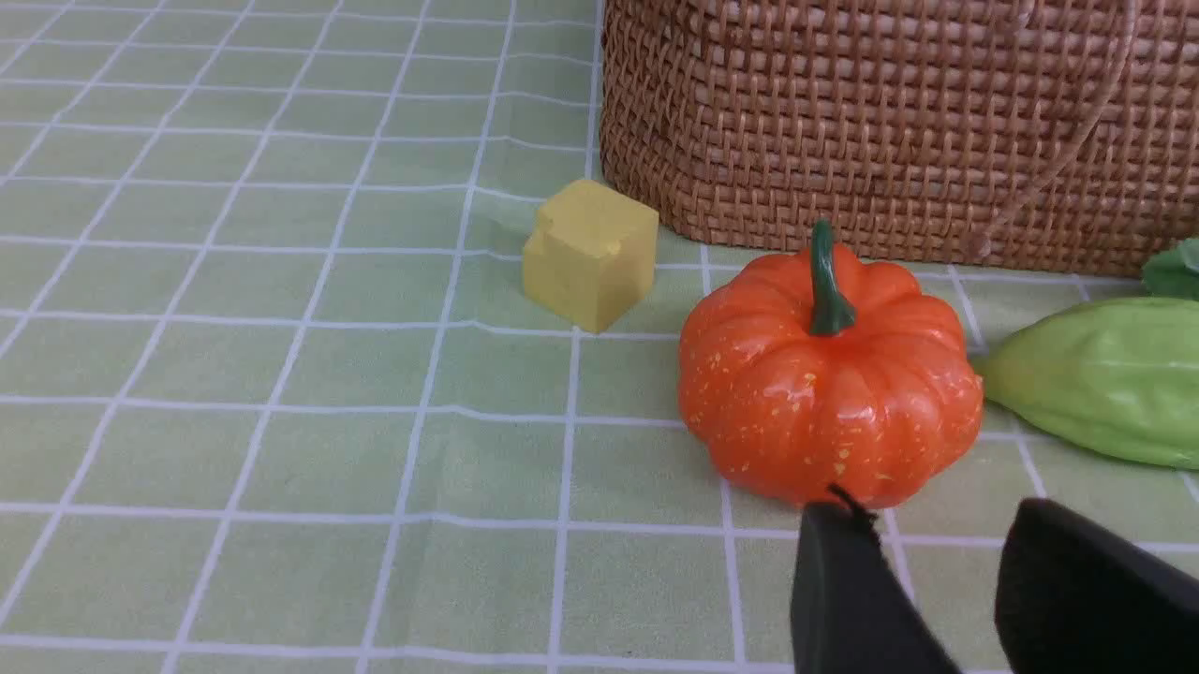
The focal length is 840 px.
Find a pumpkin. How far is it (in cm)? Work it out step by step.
Position in the image: (829, 384)
Edges: (742, 270), (916, 493)
Size in pixels = √((916 − 742)² + (493 − 270)²) = 283 px
Physical size ≈ 8.0 cm
Depth = focal length × physical size ÷ size in pixels = 840 × 8.0 ÷ 283 = 23.7 cm
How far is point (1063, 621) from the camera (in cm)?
10.2
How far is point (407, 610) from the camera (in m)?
0.224
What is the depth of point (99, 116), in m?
0.387
